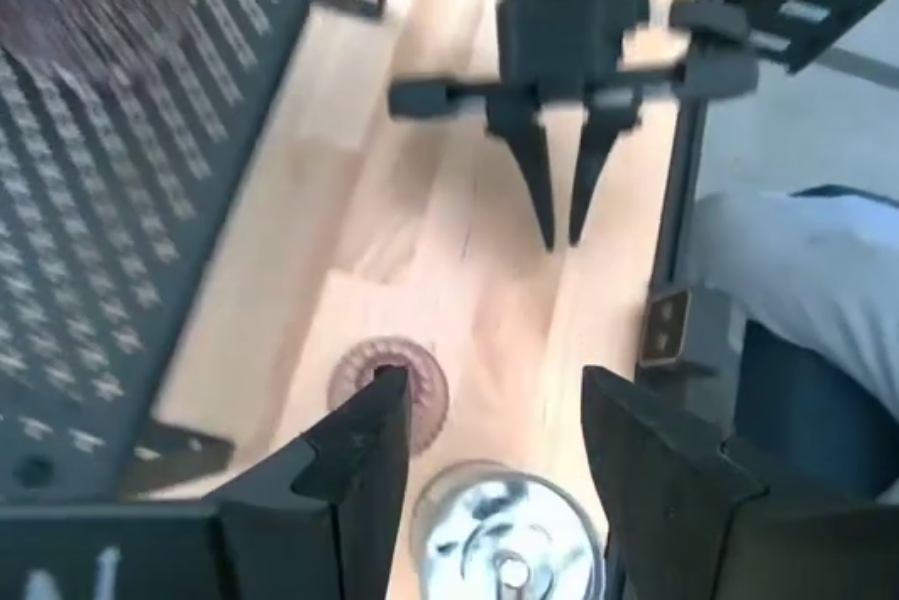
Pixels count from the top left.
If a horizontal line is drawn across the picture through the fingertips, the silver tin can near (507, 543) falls below it.
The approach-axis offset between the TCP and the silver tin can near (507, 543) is 77 mm.
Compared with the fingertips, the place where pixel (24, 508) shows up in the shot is lower.
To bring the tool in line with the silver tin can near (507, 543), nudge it right.
